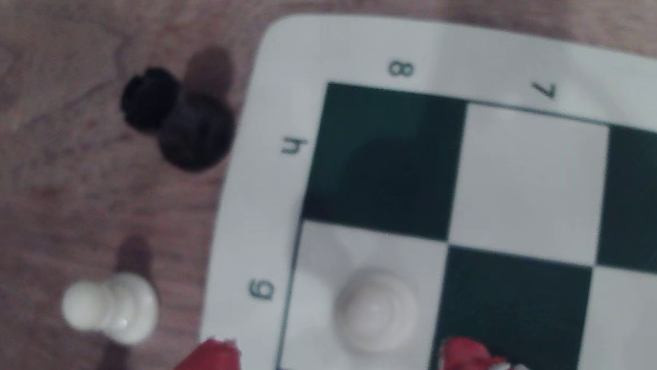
- At what distance from the camera does the spot at (232, 18) appear?
Options: 0.190 metres | 0.636 metres | 0.348 metres | 1.164 metres
- 0.190 metres
- Can you tell me whether the spot at (107, 79) or the spot at (505, 261) is closer to the camera?
Options: the spot at (505, 261) | the spot at (107, 79)
- the spot at (505, 261)
- Estimate the distance between the camera and the spot at (656, 243).
Options: 0.155 metres | 0.032 metres | 0.071 metres
- 0.155 metres
- does the spot at (46, 342) exceed 0.08 metres in distance from the camera
Options: Yes | No
- Yes
- How far does the spot at (383, 55) lie from the point of view of this shot?
Options: 0.122 metres | 0.179 metres
- 0.179 metres
- Say the depth of the spot at (331, 255).
Options: 0.170 metres | 0.110 metres | 0.071 metres
- 0.170 metres
- Distance from the spot at (505, 261) to the spot at (46, 342)?
Options: 0.062 metres | 0.284 metres | 0.133 metres
- 0.133 metres
